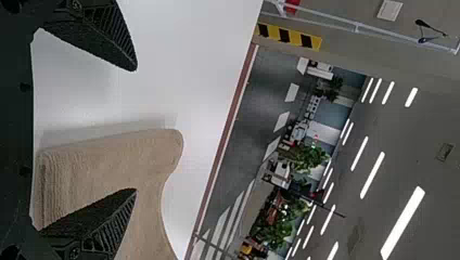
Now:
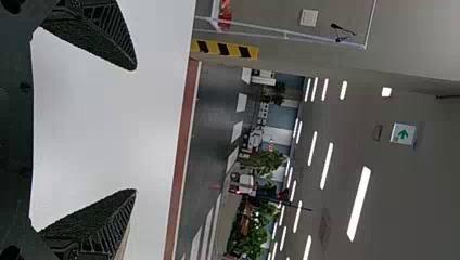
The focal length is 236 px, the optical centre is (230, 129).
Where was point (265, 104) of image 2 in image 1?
[316, 98]
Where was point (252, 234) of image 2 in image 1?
[277, 225]
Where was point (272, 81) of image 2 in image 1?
[329, 75]
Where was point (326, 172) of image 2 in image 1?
[369, 182]
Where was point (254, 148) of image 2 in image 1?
[296, 142]
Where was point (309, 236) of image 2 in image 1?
[337, 243]
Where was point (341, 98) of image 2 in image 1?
[406, 105]
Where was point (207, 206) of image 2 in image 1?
[239, 188]
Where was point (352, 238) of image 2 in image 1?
[385, 258]
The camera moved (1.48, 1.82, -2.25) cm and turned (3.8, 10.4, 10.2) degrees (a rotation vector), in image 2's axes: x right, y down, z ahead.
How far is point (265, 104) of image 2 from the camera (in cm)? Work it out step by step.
Same point in image 1: (316, 98)
Lens distortion: small
Corrected for the turn = (316, 98) rotated by (-3.8, -10.4, -10.2) degrees = (265, 105)
Shift in y = 105 - 104 = 1 px, too small to triangulate
Estimated depth ≈ 1306.5 cm
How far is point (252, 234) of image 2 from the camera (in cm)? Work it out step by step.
Same point in image 1: (277, 225)
Lens distortion: small
Corrected for the turn = (277, 225) rotated by (-3.8, -10.4, -10.2) degrees = (252, 235)
Shift in y = 235 - 234 = 1 px, too small to triangulate
Estimated depth ≈ 995.0 cm
